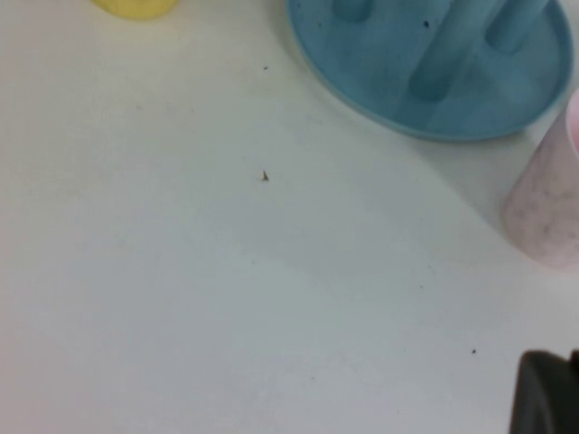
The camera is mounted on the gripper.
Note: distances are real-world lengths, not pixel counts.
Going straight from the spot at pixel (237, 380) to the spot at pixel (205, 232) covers 8 cm.
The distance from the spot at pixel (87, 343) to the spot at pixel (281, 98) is 17 cm.
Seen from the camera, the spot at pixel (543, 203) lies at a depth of 32 cm.
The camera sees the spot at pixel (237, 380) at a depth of 31 cm.
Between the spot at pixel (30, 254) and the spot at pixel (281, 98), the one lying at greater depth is the spot at pixel (281, 98).
